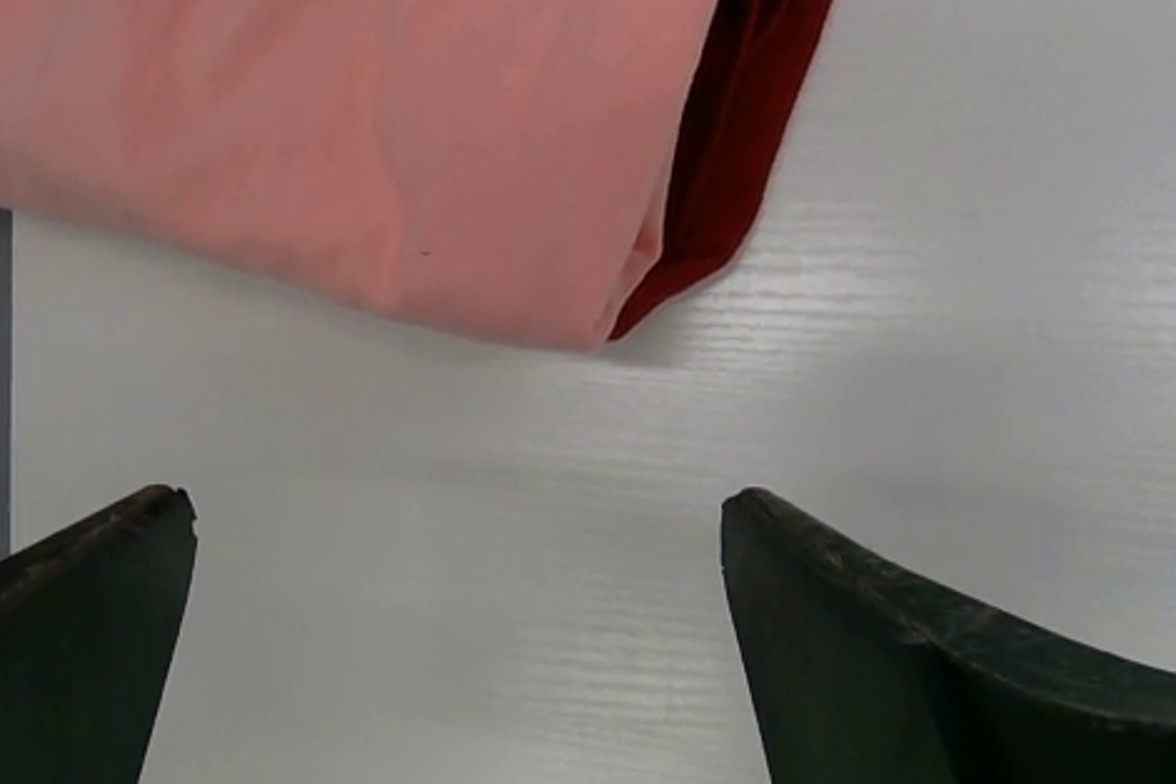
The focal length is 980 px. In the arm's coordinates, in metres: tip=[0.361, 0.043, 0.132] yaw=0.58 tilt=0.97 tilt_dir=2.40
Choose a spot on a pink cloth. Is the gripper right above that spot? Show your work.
Pink cloth: pixel (358, 43)
Going straight down, the gripper lands at: (617, 471)
Error right in the picture ≈ -0.046 m
Error up in the picture ≈ 0.101 m
Picture right, in the arm's axes = (cos(yaw), sin(yaw)) = (cos(0.58), sin(0.58)) = (0.836, 0.548)
Picture up, in the arm's axes = (-sin(yaw), cos(yaw)) = (-0.548, 0.836)
Move = error right × picture right + error up × picture up = -0.046 × (0.836, 0.548) + 0.101 × (-0.548, 0.836) = (-0.094, 0.059) m
Goal = tip + move = (0.361, 0.043) + (-0.094, 0.059) = (0.267, 0.102) m
Length of the move = √((-0.094)² + 0.059²) = 0.111 m
Lined up (within 0.02 m)? 0.111 ≥ 0.02, so no
